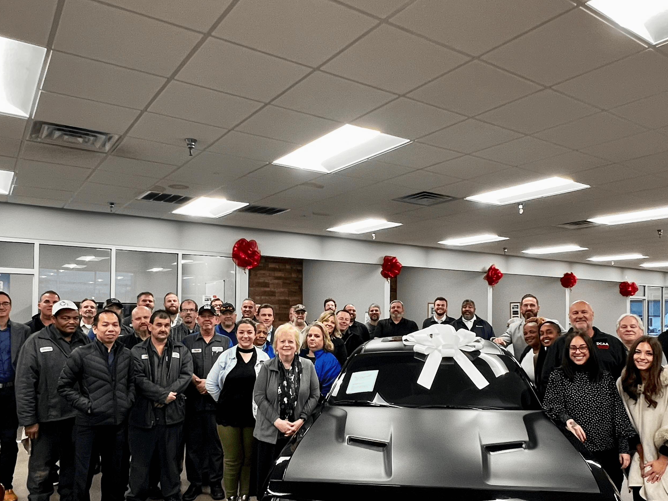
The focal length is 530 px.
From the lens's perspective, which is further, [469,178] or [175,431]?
[469,178]

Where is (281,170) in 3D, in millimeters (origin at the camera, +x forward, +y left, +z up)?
(5443, 502, 779)

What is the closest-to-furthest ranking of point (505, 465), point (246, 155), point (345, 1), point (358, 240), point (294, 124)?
1. point (505, 465)
2. point (345, 1)
3. point (294, 124)
4. point (246, 155)
5. point (358, 240)

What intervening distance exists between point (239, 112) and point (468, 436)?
2788 millimetres

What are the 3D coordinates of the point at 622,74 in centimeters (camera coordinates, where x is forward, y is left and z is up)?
(314, -173, 104)

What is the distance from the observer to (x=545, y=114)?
12.5 ft

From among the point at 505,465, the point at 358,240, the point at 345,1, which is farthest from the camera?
the point at 358,240

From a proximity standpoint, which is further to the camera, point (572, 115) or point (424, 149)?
point (424, 149)

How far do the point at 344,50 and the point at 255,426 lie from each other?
230 centimetres

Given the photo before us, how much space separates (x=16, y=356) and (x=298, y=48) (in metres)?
3.30

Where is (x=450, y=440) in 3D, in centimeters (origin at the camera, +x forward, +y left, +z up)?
(221, -52, -84)

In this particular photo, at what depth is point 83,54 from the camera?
10.3 ft

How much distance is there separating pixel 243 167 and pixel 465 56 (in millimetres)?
2858

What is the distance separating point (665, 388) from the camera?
270 centimetres

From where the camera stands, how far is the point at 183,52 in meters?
3.11

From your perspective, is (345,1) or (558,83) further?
(558,83)

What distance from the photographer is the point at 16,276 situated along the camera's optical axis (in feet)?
23.6

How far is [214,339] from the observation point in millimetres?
4488

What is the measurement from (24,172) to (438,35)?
456 centimetres

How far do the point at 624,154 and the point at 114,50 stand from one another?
4.09 m

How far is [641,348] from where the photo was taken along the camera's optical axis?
280 centimetres

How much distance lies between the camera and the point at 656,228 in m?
8.29

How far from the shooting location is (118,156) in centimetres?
504
